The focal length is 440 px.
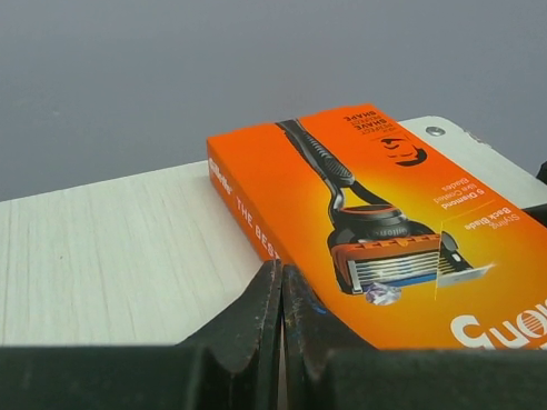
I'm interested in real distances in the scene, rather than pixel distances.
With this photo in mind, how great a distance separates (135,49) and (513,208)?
24.3cm

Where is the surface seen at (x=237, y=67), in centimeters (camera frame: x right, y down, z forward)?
(-2.5, -9.7, 31.3)

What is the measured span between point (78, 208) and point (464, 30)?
12.11 inches

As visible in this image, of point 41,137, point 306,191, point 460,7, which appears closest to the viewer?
point 306,191

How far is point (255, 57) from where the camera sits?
31.2cm

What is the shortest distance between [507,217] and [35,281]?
0.621ft

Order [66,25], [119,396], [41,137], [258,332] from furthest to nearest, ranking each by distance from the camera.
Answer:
[41,137] → [66,25] → [258,332] → [119,396]

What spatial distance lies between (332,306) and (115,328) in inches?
3.11

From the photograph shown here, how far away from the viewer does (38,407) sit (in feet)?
0.101

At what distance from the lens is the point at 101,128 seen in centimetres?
31.5

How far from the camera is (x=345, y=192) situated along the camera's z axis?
18.2cm

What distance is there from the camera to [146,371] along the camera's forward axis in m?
0.032

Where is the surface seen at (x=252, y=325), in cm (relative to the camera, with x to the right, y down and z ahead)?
(-0.4, 2.5, 9.0)

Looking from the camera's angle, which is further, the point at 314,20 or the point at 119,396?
the point at 314,20

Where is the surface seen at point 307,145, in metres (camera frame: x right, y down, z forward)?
(0.016, -0.029, 0.210)

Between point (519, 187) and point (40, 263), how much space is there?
235 mm

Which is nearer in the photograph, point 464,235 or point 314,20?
point 464,235

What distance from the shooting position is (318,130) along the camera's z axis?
0.725 feet

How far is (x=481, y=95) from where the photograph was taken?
0.378m

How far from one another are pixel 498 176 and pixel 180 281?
0.587 feet

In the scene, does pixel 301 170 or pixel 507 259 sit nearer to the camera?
pixel 507 259

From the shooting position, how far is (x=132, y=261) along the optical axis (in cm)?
18.3

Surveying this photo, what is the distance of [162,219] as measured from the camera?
0.205 meters
